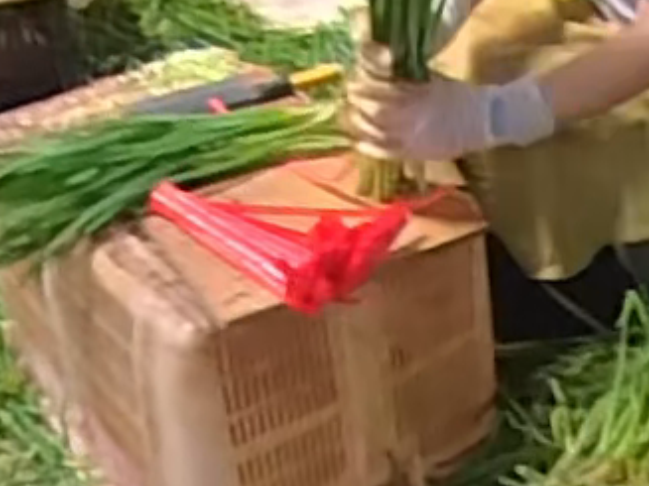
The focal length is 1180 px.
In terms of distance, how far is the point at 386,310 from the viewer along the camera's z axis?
1230 millimetres

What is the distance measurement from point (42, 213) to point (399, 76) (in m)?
0.41

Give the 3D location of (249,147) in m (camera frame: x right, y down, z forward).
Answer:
(-0.084, -0.107, 1.323)

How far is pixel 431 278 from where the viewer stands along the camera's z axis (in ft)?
4.14

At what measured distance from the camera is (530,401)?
1419 millimetres

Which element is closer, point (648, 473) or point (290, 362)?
point (648, 473)

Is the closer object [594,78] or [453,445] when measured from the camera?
[594,78]

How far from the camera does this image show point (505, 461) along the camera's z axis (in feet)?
4.59

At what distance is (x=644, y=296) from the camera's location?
45.31 inches

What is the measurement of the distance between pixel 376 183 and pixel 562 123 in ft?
0.70

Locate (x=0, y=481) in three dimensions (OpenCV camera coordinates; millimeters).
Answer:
(-390, 287, 1457)

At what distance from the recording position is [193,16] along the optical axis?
7.756ft

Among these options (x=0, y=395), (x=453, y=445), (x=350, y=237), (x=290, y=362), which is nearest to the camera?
(x=350, y=237)

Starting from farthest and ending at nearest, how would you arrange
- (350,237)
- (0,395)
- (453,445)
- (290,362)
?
1. (0,395)
2. (453,445)
3. (290,362)
4. (350,237)

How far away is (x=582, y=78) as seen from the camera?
124.0cm

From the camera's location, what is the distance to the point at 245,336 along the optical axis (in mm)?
1134

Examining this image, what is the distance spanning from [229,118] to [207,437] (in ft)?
1.27

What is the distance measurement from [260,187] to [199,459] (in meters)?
0.29

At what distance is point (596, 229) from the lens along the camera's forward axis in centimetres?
142.7

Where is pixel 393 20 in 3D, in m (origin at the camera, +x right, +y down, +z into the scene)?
(0.064, -0.206, 1.087)

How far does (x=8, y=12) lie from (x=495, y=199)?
1.04 metres

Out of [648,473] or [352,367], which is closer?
[648,473]

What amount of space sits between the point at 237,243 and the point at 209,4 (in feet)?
4.29
